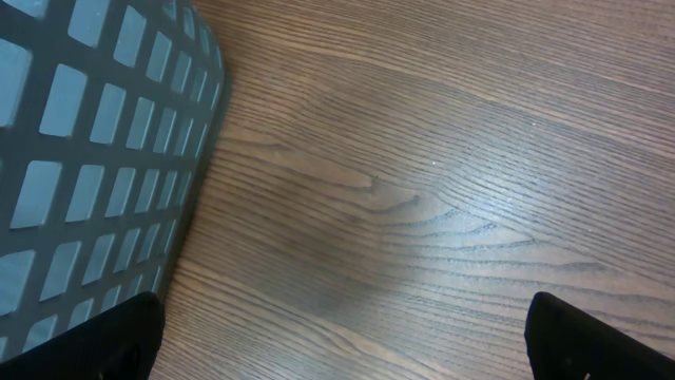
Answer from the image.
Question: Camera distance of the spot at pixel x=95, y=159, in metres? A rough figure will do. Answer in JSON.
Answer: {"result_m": 0.15}

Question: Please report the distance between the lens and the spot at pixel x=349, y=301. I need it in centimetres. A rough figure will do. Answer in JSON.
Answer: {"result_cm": 28}

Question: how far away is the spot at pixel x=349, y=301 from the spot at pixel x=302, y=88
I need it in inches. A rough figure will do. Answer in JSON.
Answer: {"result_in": 7}

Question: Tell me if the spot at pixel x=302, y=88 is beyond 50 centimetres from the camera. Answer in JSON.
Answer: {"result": false}

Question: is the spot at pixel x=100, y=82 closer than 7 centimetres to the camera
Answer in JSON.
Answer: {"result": false}

